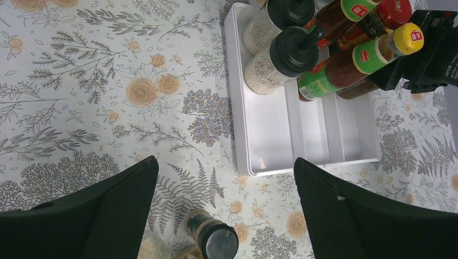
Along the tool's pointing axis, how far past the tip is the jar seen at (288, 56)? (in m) 0.179 m.
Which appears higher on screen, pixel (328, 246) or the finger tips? The finger tips are higher in the photo.
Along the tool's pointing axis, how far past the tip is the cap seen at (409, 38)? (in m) 0.156 m.
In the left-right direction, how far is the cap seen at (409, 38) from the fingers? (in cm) Roughly 19.6 cm right for the cap seen at (409, 38).
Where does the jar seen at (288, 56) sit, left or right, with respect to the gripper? Pretty sure it's right.
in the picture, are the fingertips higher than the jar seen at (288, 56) No.
